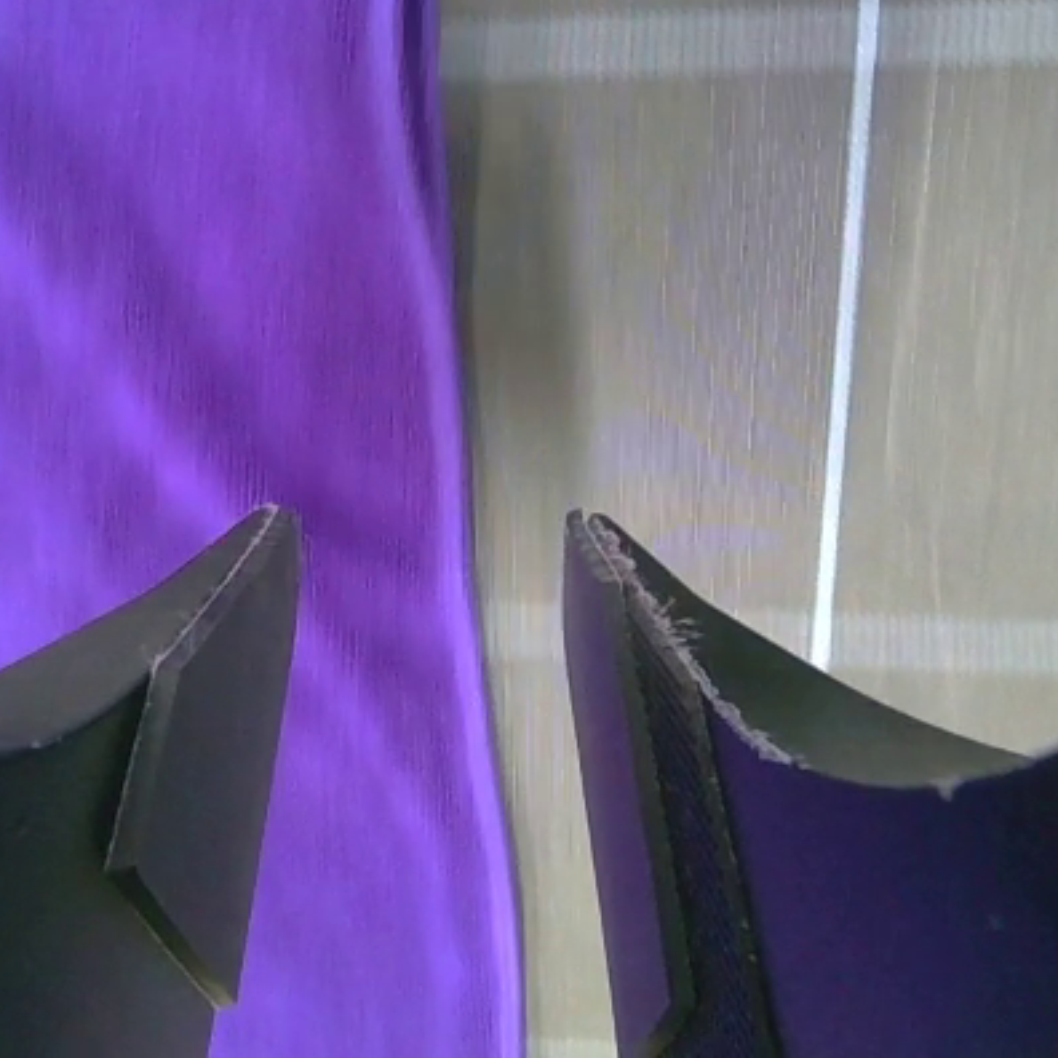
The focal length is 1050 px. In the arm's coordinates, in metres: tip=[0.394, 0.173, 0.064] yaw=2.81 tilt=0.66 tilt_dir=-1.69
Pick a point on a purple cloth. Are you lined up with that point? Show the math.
Purple cloth: pixel (9, 268)
Going straight down, the gripper lands at: (470, 454)
Error right in the picture ≈ -0.090 m
Error up in the picture ≈ 0.033 m
Picture right, in the arm's axes = (cos(yaw), sin(yaw)) = (cos(2.81), sin(2.81)) = (-0.946, 0.326)
Picture up, in the arm's axes = (-sin(yaw), cos(yaw)) = (-0.326, -0.946)
Move = error right · picture right + error up · picture up = -0.090 · (-0.946, 0.326) + 0.033 · (-0.326, -0.946) = (0.074, -0.061) m
New position = tip + move = (0.394, 0.173) + (0.074, -0.061) = (0.468, 0.112) m
Distance to move = √(0.074² + (-0.061)²) = 0.096 m
Lined up (within 0.02 m)? 0.096 ≥ 0.02, so no
